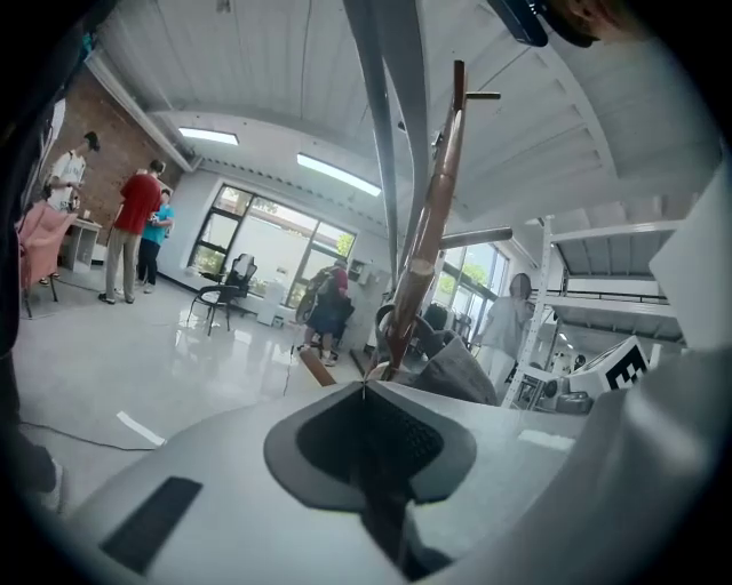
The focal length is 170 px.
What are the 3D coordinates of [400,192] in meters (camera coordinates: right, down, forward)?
(0.513, -1.482, 2.291)

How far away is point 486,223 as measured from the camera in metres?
2.184

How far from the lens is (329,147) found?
1.734 metres

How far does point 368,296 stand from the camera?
3220 mm

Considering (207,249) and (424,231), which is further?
(207,249)

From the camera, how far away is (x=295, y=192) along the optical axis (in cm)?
301.6

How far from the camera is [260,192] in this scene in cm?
289.6

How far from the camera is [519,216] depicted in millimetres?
1709

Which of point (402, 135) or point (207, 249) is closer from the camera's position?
point (402, 135)

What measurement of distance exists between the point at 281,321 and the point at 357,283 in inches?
63.84

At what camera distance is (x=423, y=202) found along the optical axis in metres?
0.184

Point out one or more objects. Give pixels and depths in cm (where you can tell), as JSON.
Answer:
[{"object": "cap", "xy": [462, 370]}, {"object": "rack pole", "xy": [435, 217], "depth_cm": 17.1}]

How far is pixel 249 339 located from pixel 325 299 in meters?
1.258

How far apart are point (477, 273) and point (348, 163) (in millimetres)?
4415

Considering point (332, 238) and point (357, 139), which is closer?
point (357, 139)

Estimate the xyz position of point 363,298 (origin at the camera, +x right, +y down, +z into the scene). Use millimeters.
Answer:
(-49, 101, 3199)

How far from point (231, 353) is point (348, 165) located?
2.829 meters

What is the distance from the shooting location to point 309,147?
6.192 feet
